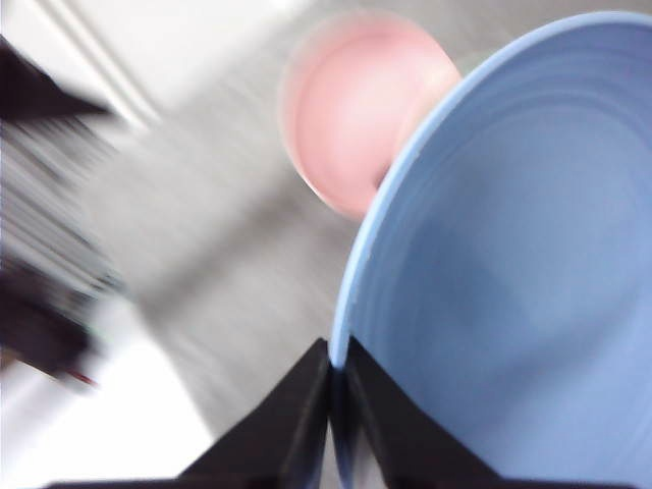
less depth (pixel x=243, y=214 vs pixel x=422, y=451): pixel x=422, y=451
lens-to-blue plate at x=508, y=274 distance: 17 cm
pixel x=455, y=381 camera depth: 16 cm
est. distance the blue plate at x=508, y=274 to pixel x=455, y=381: 4 cm
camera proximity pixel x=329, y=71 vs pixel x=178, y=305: pixel x=329, y=71
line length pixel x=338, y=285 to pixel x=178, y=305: 20 cm
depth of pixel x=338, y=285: 49 cm
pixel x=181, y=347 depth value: 51 cm
